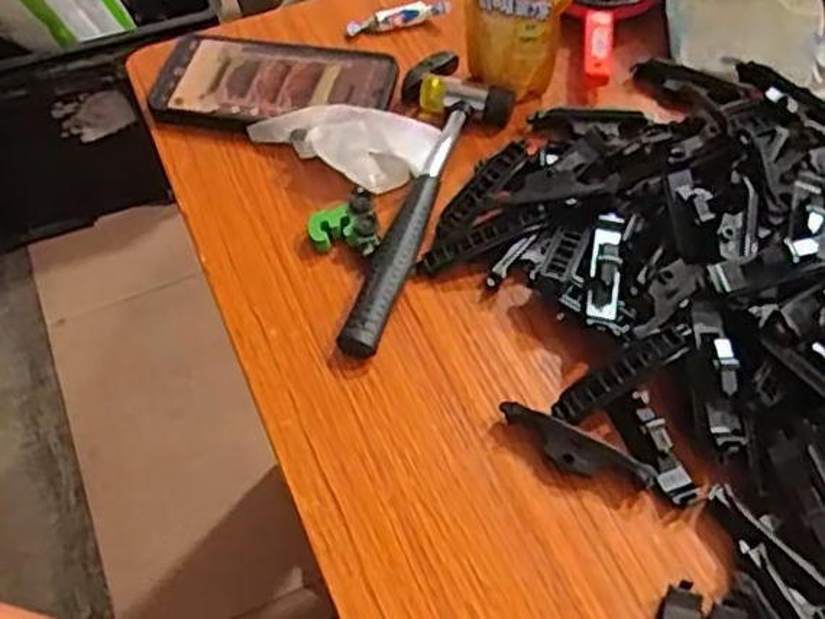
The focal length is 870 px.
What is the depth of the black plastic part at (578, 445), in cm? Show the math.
Opposite edges: (499, 405), (652, 487)
Physical size across the line of sight ~ 8.7 cm
Size in the image = sqrt((652 - 499)**2 + (487 - 405)**2) = 174 px
Distance = focal length * physical size / size in the image = 870 * 8.7 / 174 = 43.5 cm
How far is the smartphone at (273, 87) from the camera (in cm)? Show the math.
Opposite edges: (156, 76), (391, 99)
Physical size across the line of sight ~ 16.1 cm
Size in the image = sqrt((391 - 156)**2 + (99 - 76)**2) = 236 px
Distance = focal length * physical size / size in the image = 870 * 16.1 / 236 = 59.4 cm
